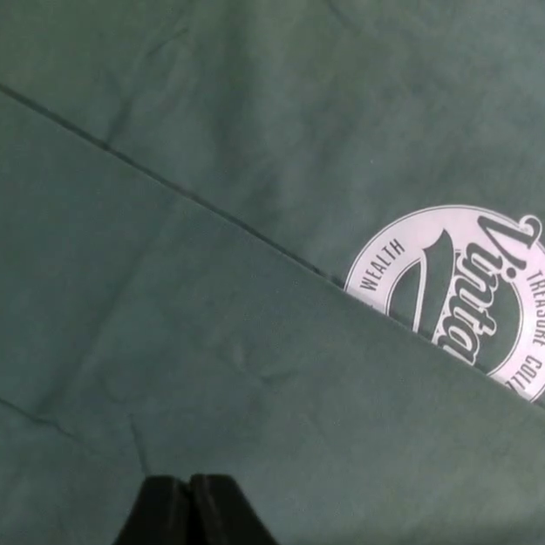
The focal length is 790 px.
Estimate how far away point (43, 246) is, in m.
0.304
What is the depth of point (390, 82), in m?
0.297
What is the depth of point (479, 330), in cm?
29.4
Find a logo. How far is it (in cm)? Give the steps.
Pixel: (453, 271)
Opposite edges: (438, 345), (511, 220)
Span in pixels = √((511 − 438)² + (345 − 220)²) = 145 px
Actual span ≈ 5.3 cm
Distance = focal length × actual span ÷ span in pixels = 790 × 5.3 ÷ 145 = 28.9 cm
